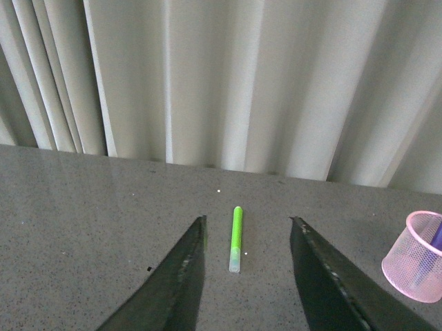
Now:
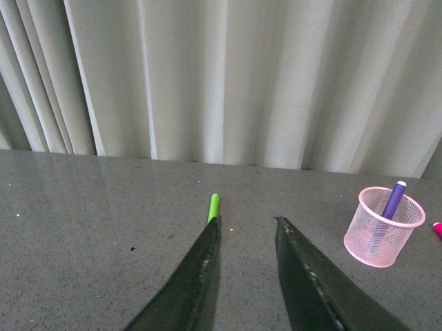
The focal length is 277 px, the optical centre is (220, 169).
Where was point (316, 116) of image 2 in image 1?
[348, 124]
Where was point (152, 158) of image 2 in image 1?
[168, 161]
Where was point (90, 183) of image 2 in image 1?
[101, 187]
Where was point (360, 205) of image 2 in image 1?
[407, 230]
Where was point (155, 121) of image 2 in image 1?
[174, 123]
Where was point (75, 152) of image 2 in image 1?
[85, 152]
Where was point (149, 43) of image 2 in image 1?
[173, 38]
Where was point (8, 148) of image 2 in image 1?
[13, 144]
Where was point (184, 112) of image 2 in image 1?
[205, 114]
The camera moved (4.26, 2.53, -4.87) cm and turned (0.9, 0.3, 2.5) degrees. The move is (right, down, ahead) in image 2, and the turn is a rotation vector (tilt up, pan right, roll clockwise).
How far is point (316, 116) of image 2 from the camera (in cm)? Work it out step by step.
In image 1: (348, 124)
Lens distortion: small
Corrected for the turn = (348, 124) rotated by (-0.9, -0.3, -2.5) degrees = (344, 123)
Disparity in x = 344 - 316 = 28 px
Pixels from centre = 344 - 220 = 124 px
Depth = (focal length × move right - pixels from centre × move ahead) / disparity = (277 × 4.26 - 124 × (-4.87)) / 28 = (1180.02 - (-603.88)) / 28 = 1783.9 / 28 = 63.7 cm
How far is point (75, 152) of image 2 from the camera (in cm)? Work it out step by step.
In image 1: (85, 152)
Lens distortion: small
Corrected for the turn = (85, 152) rotated by (-0.9, -0.3, -2.5) degrees = (83, 162)
Disparity in y = 162 - 152 = 10 px
Pixels from centre = 162 - 169 = -7 px
Depth = (focal length × move down - pixels from centre × move ahead) / disparity = (277 × 2.53 - (-7) × (-4.87)) / 10 = (700.81 - 34.09) / 10 = 666.72 / 10 = 66.7 cm
